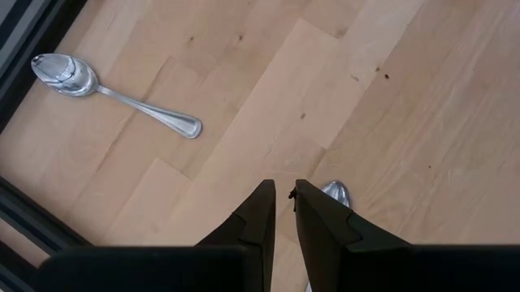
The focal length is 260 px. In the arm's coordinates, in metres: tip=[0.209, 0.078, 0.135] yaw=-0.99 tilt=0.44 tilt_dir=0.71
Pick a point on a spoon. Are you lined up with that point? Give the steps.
Spoon: pixel (63, 72)
Where the gripper would land: (282, 182)
Error right in the image ≈ -0.213 m
Error up in the image ≈ 0.107 m
Image right, in the arm's axes = (cos(yaw), sin(yaw)) = (cos(-0.99), sin(-0.99)) = (0.549, -0.836)
Image up, in the arm's axes = (-sin(yaw), cos(yaw)) = (0.836, 0.549)
Move = error right × image right + error up × image up = -0.213 × (0.549, -0.836) + 0.107 × (0.836, 0.549) = (-0.027, 0.237) m
Goal = tip + move = (0.209, 0.078) + (-0.027, 0.237) = (0.182, 0.315) m
Distance to move = √((-0.027)² + 0.237²) = 0.239 m
Lined up (within 0.02 m)? 0.239 ≥ 0.02, so no
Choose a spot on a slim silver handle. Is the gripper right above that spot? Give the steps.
Slim silver handle: pixel (181, 122)
Where the gripper would land: (282, 182)
Error right in the image ≈ -0.101 m
Error up in the image ≈ 0.061 m
Image right, in the arm's axes = (cos(yaw), sin(yaw)) = (cos(-0.99), sin(-0.99)) = (0.549, -0.836)
Image up, in the arm's axes = (-sin(yaw), cos(yaw)) = (0.836, 0.549)
Move = error right × image right + error up × image up = -0.101 × (0.549, -0.836) + 0.061 × (0.836, 0.549) = (-0.004, 0.118) m
Goal = tip + move = (0.209, 0.078) + (-0.004, 0.118) = (0.205, 0.196) m
Distance to move = √((-0.004)² + 0.118²) = 0.118 m
Lined up (within 0.02 m)? 0.118 ≥ 0.02, so no
